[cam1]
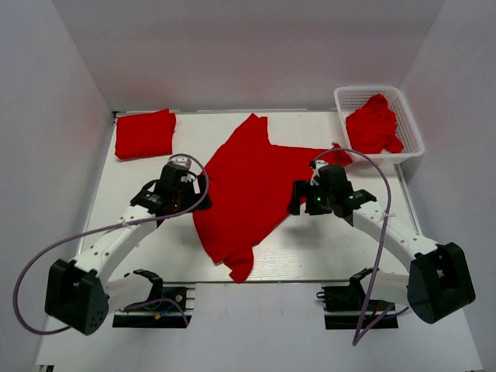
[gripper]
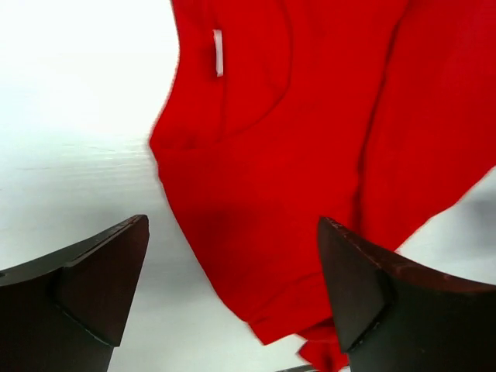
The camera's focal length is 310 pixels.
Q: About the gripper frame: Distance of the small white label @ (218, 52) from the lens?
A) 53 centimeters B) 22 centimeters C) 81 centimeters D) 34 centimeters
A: B
